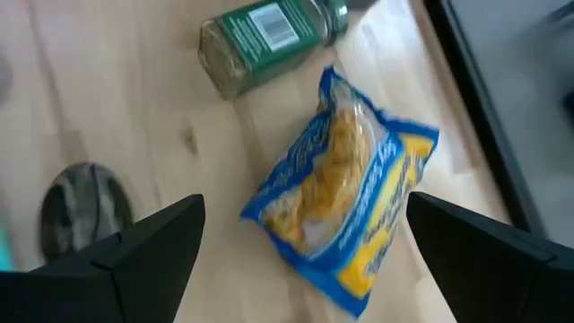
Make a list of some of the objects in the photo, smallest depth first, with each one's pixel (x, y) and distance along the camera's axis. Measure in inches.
- black oval object: [85, 205]; 5.8 in
- blue yellow snack bag: [331, 206]; 6.6 in
- green glass spice jar: [242, 48]; 7.0 in

